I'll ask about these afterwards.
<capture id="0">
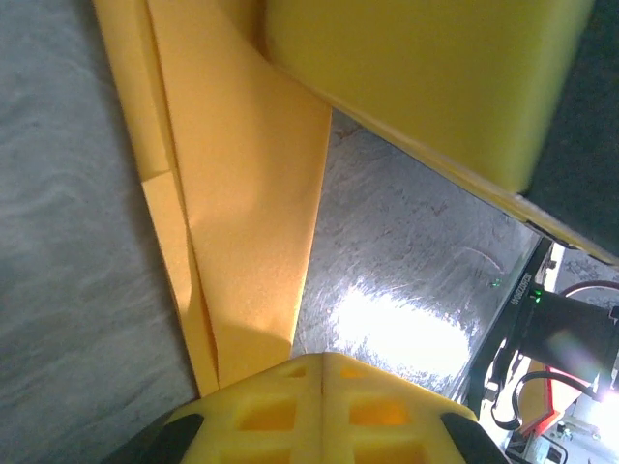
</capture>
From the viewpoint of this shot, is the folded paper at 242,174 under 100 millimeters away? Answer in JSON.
{"value": true}
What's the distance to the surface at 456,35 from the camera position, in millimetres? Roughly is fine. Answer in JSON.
{"value_mm": 35}
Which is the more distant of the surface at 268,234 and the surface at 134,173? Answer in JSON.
{"value": "surface at 268,234"}
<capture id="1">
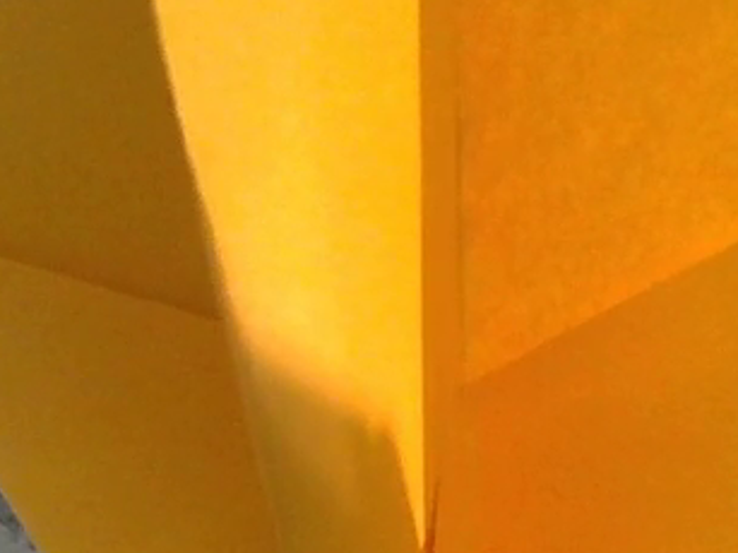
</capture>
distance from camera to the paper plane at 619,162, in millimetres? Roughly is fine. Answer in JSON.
{"value_mm": 80}
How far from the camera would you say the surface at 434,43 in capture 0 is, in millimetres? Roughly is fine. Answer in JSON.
{"value_mm": 37}
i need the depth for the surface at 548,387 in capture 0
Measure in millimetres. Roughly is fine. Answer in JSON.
{"value_mm": 613}
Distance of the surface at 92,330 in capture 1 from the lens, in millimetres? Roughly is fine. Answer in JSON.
{"value_mm": 78}
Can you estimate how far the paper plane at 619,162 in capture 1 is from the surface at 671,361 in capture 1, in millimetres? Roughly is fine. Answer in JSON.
{"value_mm": 18}
